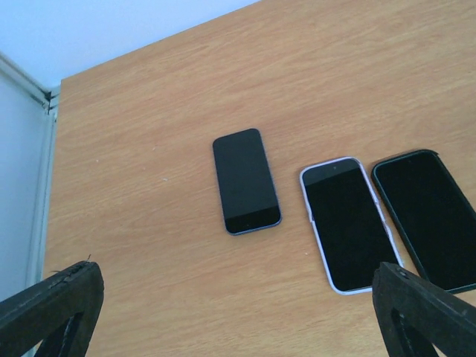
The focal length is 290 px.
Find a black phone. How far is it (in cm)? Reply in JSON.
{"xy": [432, 213], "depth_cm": 30.7}
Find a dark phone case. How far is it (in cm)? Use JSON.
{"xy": [379, 187], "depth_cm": 33.1}
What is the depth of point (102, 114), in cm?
52.0
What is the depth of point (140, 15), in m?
0.526
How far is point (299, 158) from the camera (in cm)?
38.5
